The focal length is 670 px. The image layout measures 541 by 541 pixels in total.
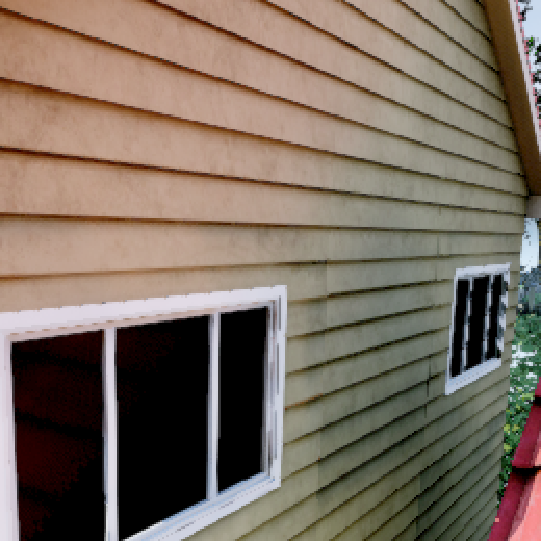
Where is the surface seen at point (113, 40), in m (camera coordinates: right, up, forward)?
(-0.64, 0.99, 3.28)

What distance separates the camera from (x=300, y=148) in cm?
449

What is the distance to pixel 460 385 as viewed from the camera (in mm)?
7323

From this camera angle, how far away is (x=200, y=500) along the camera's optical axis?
4039mm

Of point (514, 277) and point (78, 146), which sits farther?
point (514, 277)

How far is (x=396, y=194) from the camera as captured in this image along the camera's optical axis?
5602 millimetres

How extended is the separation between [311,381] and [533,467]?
6.93ft

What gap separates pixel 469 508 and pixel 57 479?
6.32m

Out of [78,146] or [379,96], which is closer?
[78,146]

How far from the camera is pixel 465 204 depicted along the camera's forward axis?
6.89m

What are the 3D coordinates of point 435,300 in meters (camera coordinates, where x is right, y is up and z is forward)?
(1.68, -0.30, 6.50)

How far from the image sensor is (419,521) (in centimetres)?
672

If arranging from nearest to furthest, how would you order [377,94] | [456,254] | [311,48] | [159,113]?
[159,113] → [311,48] → [377,94] → [456,254]

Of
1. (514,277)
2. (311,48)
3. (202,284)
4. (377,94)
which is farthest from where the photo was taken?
(514,277)

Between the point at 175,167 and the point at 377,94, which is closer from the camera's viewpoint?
the point at 175,167

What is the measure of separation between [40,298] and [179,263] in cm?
80

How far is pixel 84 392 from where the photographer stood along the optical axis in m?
3.35

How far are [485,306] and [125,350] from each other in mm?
5573

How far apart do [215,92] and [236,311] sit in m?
1.24

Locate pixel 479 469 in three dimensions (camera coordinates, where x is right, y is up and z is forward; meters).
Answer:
(2.77, -2.63, 8.24)

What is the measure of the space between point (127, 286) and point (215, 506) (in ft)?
5.00

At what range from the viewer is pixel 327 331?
16.2ft

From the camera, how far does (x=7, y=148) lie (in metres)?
2.95
